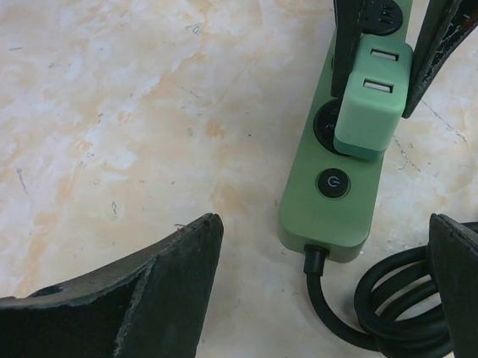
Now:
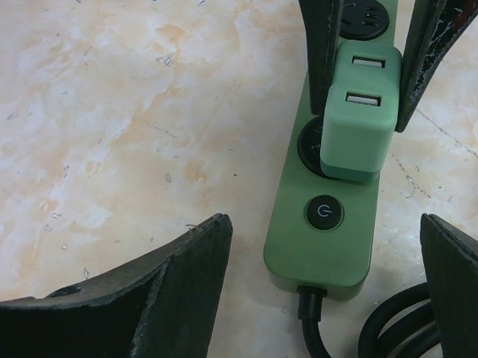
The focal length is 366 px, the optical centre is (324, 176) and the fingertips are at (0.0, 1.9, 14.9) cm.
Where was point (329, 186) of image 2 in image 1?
[339, 161]
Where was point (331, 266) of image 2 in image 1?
[336, 229]
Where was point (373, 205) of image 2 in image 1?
[377, 180]
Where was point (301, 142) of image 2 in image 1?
[318, 120]
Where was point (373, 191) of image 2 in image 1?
[378, 168]
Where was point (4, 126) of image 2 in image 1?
[46, 73]
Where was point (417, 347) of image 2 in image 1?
[403, 302]
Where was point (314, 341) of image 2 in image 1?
[316, 293]
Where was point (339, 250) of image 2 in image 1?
[345, 216]
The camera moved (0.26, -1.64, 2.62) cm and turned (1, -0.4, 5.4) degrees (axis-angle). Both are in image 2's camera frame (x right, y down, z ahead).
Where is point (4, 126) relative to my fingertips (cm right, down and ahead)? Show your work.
Same point in image 1: (46, 73)
Lens distortion: small
Corrected for the turn = (46, 73) rotated by (-1, 0.4, -5.4) degrees = (43, 107)
Disparity in x = 43 - 4 = 39 px
Pixels from centre = 43 - 324 = -281 px
Depth = (focal length × move right - pixels from centre × move ahead) / disparity = (366 × 0.26 - (-281) × 2.62) / 39 = (95.16 - (-736.22)) / 39 = 831.38 / 39 = 21.3 cm
Right of the camera ≈ -18.9 cm
Down from the camera ≈ -3.0 cm
From the fingertips = (right, down, depth) - fingertips = (-18.9, -3.0, 21.3) - (0.0, 1.9, 14.9) = (-18.9, -4.9, 6.4) cm
Between the fingers? no
